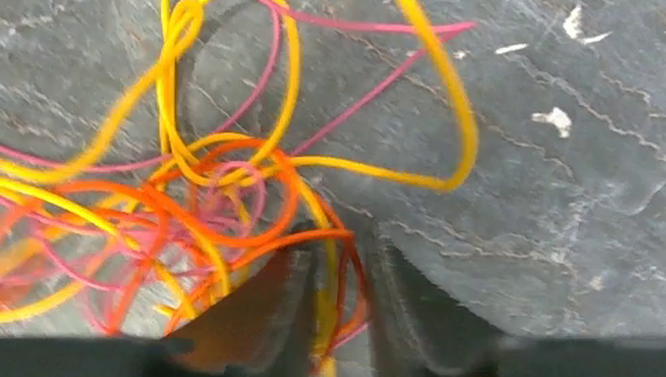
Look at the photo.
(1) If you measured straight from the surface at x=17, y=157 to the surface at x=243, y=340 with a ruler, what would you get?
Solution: 10.3 cm.
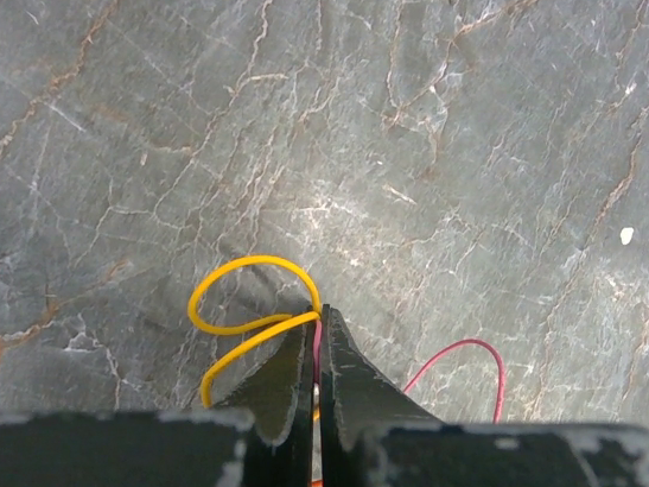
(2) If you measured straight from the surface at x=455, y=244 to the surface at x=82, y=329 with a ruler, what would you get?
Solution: 11.5 cm.
